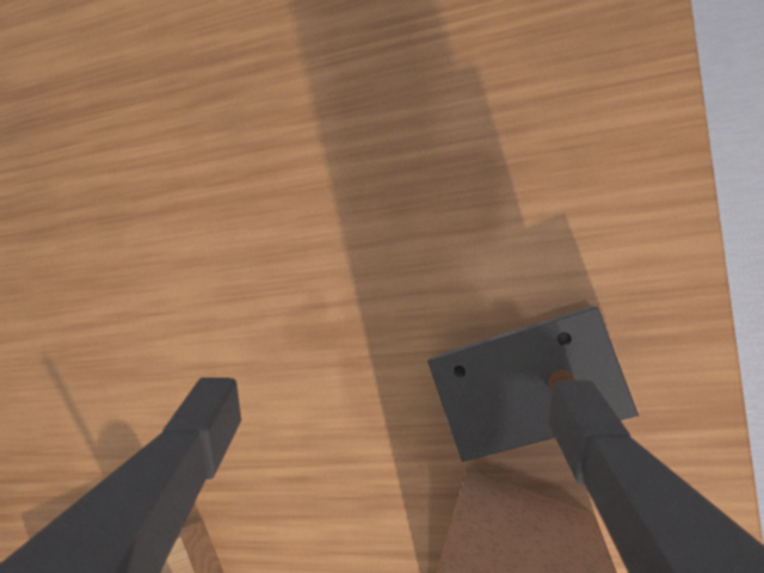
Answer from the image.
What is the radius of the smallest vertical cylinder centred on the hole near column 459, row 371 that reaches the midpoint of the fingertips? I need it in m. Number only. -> 0.011
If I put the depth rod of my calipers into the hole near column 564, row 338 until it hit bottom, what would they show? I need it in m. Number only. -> 0.007
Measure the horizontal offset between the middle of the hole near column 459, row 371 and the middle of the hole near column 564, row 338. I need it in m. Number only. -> 0.048
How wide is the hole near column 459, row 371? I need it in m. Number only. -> 0.006
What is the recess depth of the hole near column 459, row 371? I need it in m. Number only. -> 0.011
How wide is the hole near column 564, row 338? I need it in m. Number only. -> 0.006
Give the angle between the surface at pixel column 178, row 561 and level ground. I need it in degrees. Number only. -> 0
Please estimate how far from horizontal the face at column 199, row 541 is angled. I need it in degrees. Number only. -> 90
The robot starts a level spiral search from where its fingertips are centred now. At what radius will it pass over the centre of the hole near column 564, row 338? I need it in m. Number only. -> 0.053
